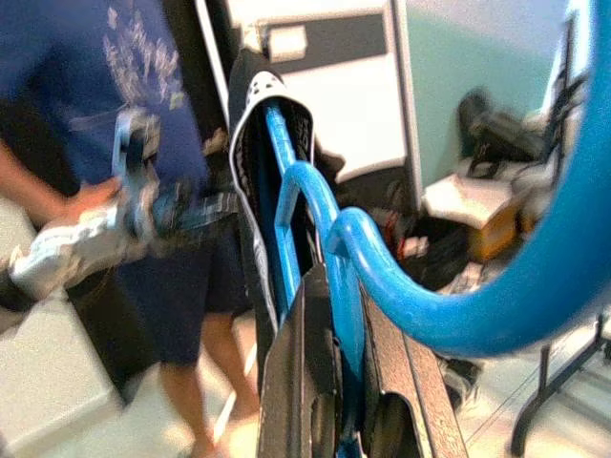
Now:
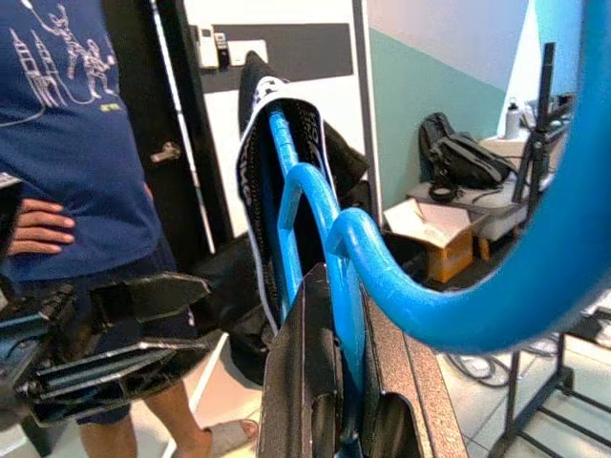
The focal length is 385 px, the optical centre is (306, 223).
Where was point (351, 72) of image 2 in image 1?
[387, 51]
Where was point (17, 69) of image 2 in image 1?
[108, 68]
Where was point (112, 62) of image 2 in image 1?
[176, 56]
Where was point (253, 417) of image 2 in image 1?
hidden
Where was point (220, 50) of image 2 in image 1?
[262, 40]
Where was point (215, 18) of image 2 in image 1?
[257, 11]
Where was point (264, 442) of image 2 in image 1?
on the gripper
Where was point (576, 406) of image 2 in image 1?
out of view
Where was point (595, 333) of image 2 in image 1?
out of view
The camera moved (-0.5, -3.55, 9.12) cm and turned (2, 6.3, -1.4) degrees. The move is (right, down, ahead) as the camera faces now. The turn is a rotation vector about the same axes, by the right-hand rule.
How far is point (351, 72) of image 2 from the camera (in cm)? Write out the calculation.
Match in image 1: (387, 51)
Lens distortion: small
Corrected for the turn = (387, 51) rotated by (-2, -6.3, 1.4) degrees = (347, 71)
Disparity in x = 347 - 351 = -4 px, too small to triangulate
Depth by eye ≈ 157.6 cm
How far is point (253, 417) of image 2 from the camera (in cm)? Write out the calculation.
Match in image 1: hidden, so can't triangulate
Depth by eye ≈ 120.7 cm
